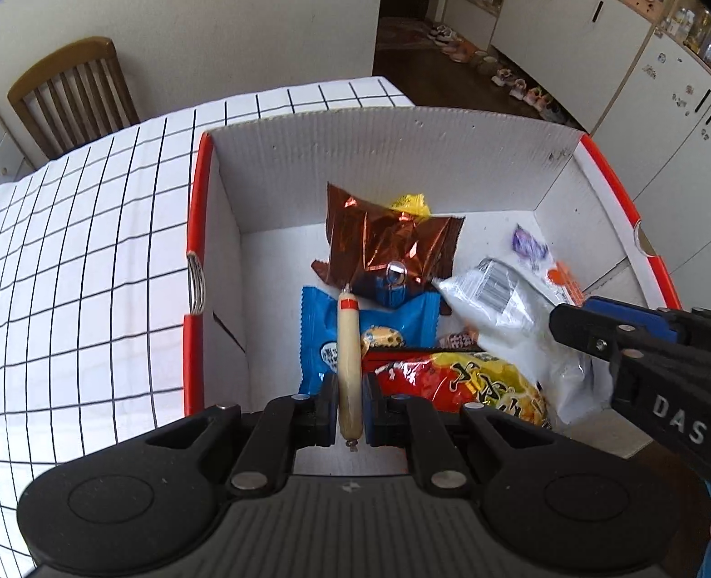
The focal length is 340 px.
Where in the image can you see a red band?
(348, 304)

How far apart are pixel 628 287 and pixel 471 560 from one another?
238 mm

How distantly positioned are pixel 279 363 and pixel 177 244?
5.45 inches

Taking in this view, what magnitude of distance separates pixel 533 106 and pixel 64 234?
226.5 cm

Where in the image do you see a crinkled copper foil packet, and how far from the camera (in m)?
(390,241), 0.197 m

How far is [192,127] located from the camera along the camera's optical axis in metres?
0.33

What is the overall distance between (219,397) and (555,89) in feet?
7.06

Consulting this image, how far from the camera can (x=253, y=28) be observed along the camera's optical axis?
75.5 cm

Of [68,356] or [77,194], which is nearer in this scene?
[68,356]

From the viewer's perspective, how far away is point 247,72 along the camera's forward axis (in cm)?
89.0

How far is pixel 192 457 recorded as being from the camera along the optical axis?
0.06 m

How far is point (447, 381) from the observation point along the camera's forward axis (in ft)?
0.53

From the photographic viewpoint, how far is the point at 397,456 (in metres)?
0.20

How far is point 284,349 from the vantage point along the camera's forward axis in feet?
0.74

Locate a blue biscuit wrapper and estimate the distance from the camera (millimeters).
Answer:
[398, 314], 199 millimeters

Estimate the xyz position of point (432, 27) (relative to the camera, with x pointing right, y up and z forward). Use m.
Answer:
(0.608, 2.055, 2.029)

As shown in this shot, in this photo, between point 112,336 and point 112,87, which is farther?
point 112,87

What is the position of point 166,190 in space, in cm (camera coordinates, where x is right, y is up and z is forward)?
(-18.2, 9.6, 28.4)

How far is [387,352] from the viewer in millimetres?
176

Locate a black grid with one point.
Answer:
[103,250]

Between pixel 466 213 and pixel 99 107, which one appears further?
pixel 99 107

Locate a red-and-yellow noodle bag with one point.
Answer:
(481, 382)
